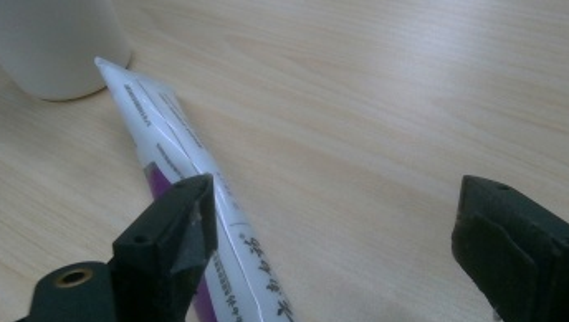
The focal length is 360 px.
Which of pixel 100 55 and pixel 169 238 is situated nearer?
pixel 169 238

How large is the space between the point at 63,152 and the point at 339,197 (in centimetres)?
15.1

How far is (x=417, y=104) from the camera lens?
0.204 metres

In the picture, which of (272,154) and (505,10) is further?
(505,10)

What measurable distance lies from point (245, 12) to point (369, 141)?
5.98 inches

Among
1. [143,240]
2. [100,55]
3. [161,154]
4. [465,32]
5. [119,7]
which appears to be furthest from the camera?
[119,7]

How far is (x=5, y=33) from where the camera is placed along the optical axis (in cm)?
19.2

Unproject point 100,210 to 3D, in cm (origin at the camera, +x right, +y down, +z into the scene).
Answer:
(-8.8, 2.4, 17.5)

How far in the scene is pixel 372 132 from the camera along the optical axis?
0.634ft

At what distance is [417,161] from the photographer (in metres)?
0.180

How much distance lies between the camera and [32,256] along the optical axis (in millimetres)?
163

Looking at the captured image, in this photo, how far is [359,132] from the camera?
0.194 m

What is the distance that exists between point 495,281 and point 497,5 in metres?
0.259

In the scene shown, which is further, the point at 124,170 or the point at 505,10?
the point at 505,10

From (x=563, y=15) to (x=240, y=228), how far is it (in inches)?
10.91

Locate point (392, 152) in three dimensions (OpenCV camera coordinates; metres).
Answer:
(0.056, -0.004, 0.184)

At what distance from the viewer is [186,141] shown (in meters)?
0.159

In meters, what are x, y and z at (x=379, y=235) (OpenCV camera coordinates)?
(0.042, 0.033, 0.157)

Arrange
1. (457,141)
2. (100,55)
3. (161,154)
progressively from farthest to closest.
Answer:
(100,55) → (457,141) → (161,154)

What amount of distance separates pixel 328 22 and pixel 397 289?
0.634ft

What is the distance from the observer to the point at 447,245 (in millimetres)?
152

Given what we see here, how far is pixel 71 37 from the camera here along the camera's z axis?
0.202m

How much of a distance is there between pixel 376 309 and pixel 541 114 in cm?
14.7
